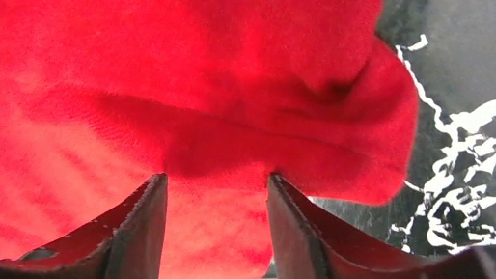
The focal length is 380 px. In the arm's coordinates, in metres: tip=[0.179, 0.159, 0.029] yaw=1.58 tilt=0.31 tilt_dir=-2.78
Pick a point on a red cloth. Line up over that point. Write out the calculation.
Red cloth: pixel (101, 43)
Spot straight below the gripper: (218, 166)
Gap right in the image ≈ -0.041 m
Gap up in the image ≈ 0.052 m
Image right, in the arm's axes = (cos(yaw), sin(yaw)) = (cos(1.58), sin(1.58)) = (-0.009, 1.000)
Image up, in the arm's axes = (-sin(yaw), cos(yaw)) = (-1.000, -0.009)
Move = gap right × image right + gap up × image up = -0.041 × (-0.009, 1.000) + 0.052 × (-1.000, -0.009) = (-0.052, -0.041) m
Goal = tip + move = (0.179, 0.159) + (-0.052, -0.041) = (0.127, 0.118) m
Distance to move = √((-0.052)² + (-0.041)²) = 0.066 m
Already lined up (within 0.02 m)? 0.066 ≥ 0.02, so no
